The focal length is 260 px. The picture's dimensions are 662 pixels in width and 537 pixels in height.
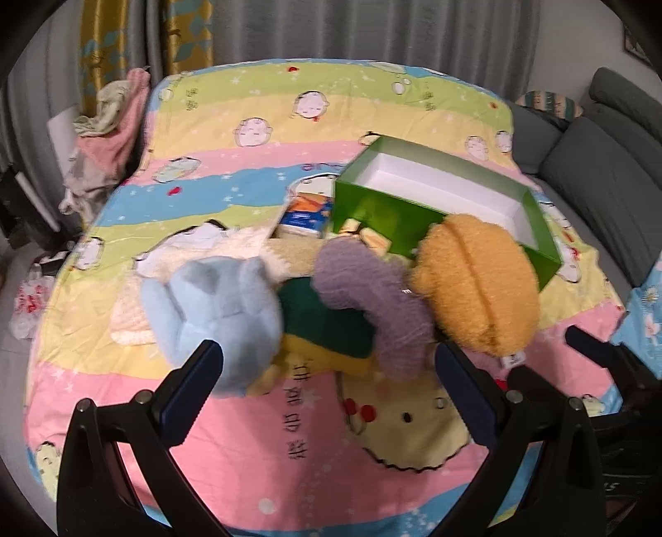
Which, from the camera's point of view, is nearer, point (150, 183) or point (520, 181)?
point (150, 183)

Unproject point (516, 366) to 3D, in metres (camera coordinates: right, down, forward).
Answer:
(0.100, 0.052, 0.103)

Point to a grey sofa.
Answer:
(599, 174)

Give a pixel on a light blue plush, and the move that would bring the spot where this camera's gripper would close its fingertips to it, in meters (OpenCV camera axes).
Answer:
(215,313), offset (-0.070, -0.009, 0.010)

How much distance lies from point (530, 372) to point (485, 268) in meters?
0.09

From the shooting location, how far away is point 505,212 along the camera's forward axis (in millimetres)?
363

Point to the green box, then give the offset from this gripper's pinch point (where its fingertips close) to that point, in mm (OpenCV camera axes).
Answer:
[372,206], offset (42, -101, 124)

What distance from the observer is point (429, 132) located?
0.54 metres

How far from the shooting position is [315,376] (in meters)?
0.19

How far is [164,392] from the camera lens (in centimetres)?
6.3

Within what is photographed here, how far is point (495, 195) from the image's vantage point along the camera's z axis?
13.91 inches

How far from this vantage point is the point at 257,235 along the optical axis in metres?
0.25

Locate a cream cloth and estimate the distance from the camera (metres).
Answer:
[137,305], 0.169 metres

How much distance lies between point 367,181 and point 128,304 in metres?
0.36

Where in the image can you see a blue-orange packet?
(306, 217)

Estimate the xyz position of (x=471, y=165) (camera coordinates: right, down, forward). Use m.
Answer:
(0.226, -0.171, 0.341)

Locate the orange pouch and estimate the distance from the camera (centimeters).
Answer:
(475, 289), 15.1 centimeters

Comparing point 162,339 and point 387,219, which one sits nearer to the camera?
point 162,339

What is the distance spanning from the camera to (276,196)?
0.36 m

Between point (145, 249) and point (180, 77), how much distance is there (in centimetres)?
50.6

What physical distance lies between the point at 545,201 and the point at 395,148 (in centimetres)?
45.9

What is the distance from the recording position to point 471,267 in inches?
6.22

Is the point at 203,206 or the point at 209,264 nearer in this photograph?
the point at 209,264
